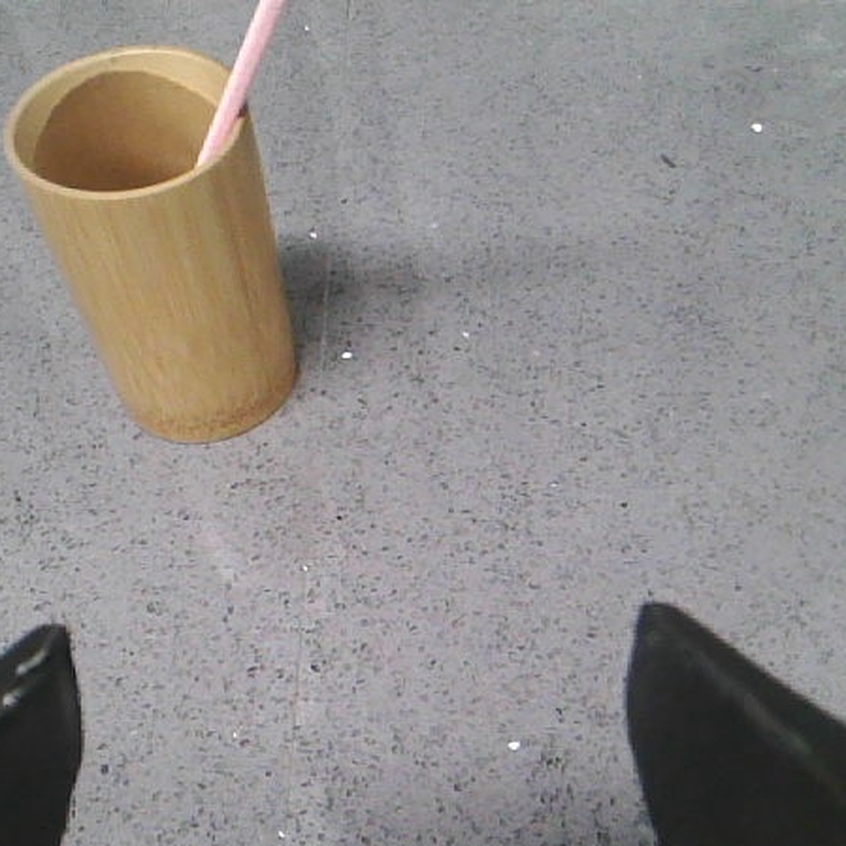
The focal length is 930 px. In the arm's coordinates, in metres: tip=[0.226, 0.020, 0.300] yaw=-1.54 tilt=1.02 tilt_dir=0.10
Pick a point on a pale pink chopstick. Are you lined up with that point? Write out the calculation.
Pale pink chopstick: at (242, 74)
Where the gripper would land if it went straight down: below the picture
Error right in the picture ≈ -0.038 m
Error up in the picture ≈ 0.214 m
Picture right, in the arm's axes = (cos(yaw), sin(yaw)) = (cos(-1.54), sin(-1.54)) = (0.031, -1.000)
Picture up, in the arm's axes = (-sin(yaw), cos(yaw)) = (1.000, 0.031)
Move = error right × picture right + error up × picture up = -0.038 × (0.031, -1.000) + 0.214 × (1.000, 0.031) = (0.213, 0.045) m
New position = tip + move = (0.226, 0.020) + (0.213, 0.045) = (0.439, 0.065) m
Length of the move = √(0.213² + 0.045²) = 0.218 m
Lined up (within 0.02 m)? 0.218 ≥ 0.02, so no
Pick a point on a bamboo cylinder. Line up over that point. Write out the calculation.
Bamboo cylinder: at (168, 247)
Where the gripper would land if it went straight down: below the picture
Error right in the picture ≈ -0.069 m
Error up in the picture ≈ 0.182 m
Picture right, in the arm's axes = (cos(yaw), sin(yaw)) = (cos(-1.54), sin(-1.54)) = (0.031, -1.000)
Picture up, in the arm's axes = (-sin(yaw), cos(yaw)) = (1.000, 0.031)
Move = error right × picture right + error up × picture up = -0.069 × (0.031, -1.000) + 0.182 × (1.000, 0.031) = (0.180, 0.075) m
New position = tip + move = (0.226, 0.020) + (0.180, 0.075) = (0.406, 0.095) m
Length of the move = √(0.180² + 0.075²) = 0.195 m
Lined up before moving (within 0.02 m)? 0.195 ≥ 0.02, so no
